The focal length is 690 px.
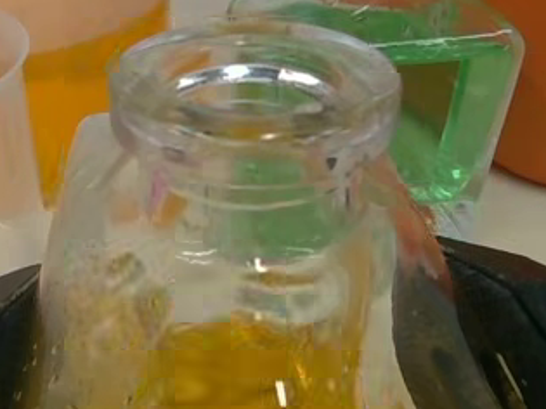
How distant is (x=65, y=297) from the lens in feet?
0.26

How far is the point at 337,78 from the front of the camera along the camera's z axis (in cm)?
9.3

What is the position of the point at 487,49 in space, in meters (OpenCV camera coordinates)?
(0.068, -0.050, 0.229)

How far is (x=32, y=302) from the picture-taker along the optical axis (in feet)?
0.27

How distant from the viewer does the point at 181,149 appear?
8.2 centimetres

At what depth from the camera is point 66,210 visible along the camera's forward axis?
0.09 metres

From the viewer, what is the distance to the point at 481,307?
0.08m

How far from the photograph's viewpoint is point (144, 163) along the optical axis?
8.5cm

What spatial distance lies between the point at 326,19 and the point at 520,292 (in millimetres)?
164

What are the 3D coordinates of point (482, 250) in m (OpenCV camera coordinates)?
(0.026, 0.006, 0.090)

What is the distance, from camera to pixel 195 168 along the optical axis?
8.2 centimetres

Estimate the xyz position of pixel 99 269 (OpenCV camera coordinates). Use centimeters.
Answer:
(-2.1, 0.8, 8.0)

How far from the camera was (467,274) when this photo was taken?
85 mm
